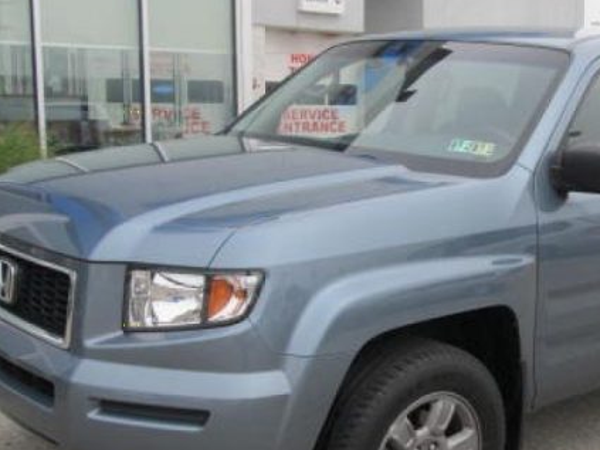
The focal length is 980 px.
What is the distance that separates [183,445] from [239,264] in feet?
1.77

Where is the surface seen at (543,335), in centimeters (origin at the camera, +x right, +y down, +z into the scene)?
(91, 41, 358)

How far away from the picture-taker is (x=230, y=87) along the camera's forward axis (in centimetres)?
1061

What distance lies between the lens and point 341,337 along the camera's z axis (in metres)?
2.93

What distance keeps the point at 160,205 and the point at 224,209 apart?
0.65 feet

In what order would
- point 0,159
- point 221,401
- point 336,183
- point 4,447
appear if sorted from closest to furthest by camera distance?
point 221,401 → point 336,183 → point 4,447 → point 0,159

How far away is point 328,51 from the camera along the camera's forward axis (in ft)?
16.3

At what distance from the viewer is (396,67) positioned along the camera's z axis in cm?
433

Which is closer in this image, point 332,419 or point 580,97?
point 332,419

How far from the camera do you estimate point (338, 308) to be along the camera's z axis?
2.92 meters

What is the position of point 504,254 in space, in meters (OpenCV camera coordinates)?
(0.72, 0.10, 3.39)

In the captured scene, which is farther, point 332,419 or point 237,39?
point 237,39

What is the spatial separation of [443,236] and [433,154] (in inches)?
23.3

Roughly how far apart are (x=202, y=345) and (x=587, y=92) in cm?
197

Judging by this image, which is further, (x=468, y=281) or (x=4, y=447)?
(x=4, y=447)

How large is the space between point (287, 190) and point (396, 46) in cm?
157

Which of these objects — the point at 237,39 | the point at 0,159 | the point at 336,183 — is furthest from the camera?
the point at 237,39

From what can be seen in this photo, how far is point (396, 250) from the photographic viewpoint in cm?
312

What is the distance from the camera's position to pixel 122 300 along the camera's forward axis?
116 inches

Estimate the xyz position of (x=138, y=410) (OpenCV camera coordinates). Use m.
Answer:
(-0.47, 0.54, 2.91)

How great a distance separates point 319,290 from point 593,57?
176 centimetres

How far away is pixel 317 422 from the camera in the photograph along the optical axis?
293 centimetres

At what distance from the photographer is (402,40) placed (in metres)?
4.58
